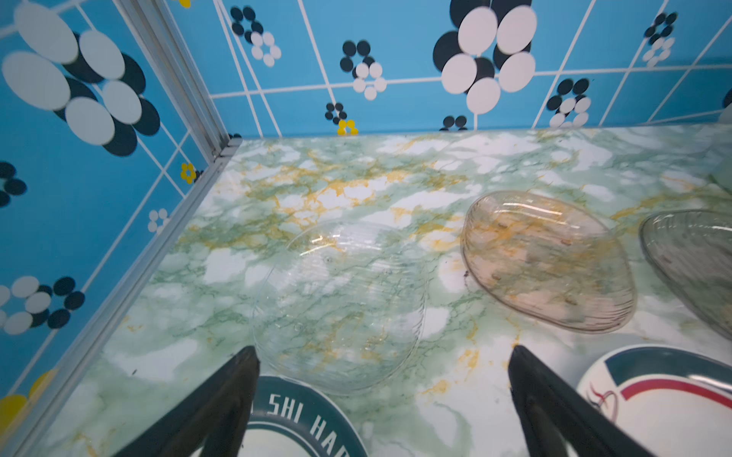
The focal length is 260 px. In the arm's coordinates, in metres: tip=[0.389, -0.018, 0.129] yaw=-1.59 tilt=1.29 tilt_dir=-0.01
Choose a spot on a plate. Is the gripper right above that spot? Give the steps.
Plate: at (659, 389)
Where the gripper would land: (383, 426)
Error right in the image ≈ 0.196 m
Error up in the image ≈ 0.018 m
Image right, in the arm's axes = (cos(yaw), sin(yaw)) = (cos(-1.59), sin(-1.59)) = (-0.019, -1.000)
Image up, in the arm's axes = (-sin(yaw), cos(yaw)) = (1.000, -0.019)
Move = error right · image right + error up · image up = 0.196 · (-0.019, -1.000) + 0.018 · (1.000, -0.019) = (0.014, -0.196) m
Goal = tip + move = (0.389, -0.018) + (0.014, -0.196) = (0.403, -0.214) m
Distance to move = √(0.014² + (-0.196)²) = 0.196 m
Lined up (within 0.02 m)? 0.196 ≥ 0.02, so no
